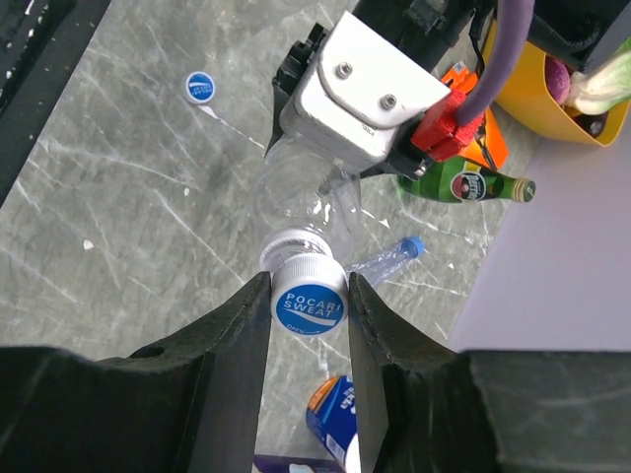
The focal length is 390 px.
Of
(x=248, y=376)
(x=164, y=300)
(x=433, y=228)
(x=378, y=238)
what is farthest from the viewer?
(x=433, y=228)

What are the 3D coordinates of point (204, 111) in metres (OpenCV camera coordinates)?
(-0.123, -0.128, 0.403)

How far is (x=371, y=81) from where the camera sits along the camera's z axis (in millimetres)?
142

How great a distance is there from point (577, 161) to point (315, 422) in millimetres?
658

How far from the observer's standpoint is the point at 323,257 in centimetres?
14.3

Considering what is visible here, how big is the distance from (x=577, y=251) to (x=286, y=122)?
0.683m

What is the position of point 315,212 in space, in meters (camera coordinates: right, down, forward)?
(-0.003, -0.010, 0.169)

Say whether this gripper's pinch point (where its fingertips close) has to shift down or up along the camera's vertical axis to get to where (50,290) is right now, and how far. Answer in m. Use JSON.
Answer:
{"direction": "down", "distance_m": 0.034}

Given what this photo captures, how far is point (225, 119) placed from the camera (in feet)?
1.368

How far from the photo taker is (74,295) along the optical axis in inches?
14.72

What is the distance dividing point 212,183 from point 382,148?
1.032ft

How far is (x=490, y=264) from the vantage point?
766mm

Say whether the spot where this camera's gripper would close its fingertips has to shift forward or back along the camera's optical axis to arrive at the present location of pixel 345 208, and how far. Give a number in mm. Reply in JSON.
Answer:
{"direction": "forward", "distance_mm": 29}

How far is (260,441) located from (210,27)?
53.0 cm

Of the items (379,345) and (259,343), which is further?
(259,343)

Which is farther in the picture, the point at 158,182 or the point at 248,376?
the point at 158,182

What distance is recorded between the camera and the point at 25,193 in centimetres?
33.5

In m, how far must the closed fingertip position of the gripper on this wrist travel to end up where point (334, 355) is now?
0.472

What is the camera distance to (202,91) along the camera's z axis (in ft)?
1.254

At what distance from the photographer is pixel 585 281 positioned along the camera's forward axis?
0.635 m

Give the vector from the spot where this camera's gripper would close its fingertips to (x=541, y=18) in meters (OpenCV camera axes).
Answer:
(0.101, -0.113, 0.018)

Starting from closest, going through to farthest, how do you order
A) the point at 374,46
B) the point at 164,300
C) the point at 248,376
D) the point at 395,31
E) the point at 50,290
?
the point at 248,376 → the point at 374,46 → the point at 395,31 → the point at 50,290 → the point at 164,300

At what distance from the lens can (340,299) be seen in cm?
13.6

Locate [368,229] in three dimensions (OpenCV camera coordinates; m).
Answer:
(0.066, -0.008, 0.568)

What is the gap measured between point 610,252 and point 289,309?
68.2 centimetres

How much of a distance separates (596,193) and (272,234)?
2.353 feet
